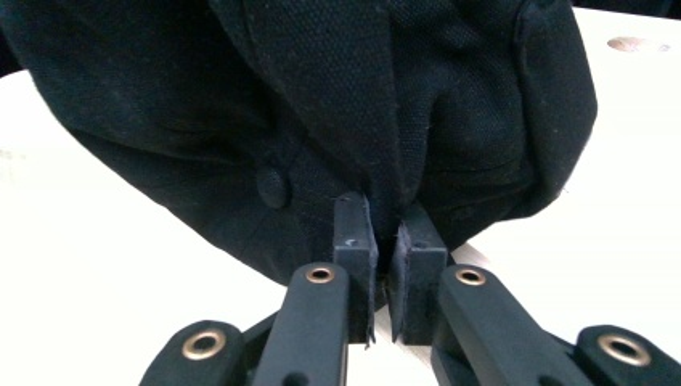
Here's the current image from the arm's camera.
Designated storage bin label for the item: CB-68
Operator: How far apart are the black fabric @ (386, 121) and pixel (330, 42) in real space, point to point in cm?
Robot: 2.0
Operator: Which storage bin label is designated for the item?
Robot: CB-68
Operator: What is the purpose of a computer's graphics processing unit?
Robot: A graphics processing unit performs many calculations in parallel, chiefly to render images and video.
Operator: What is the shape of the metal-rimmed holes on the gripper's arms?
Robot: The metal-rimmed holes are round.
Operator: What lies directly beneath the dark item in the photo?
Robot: A bright white surface lies beneath the dark item.
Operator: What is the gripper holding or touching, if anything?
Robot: A piece of black fabric
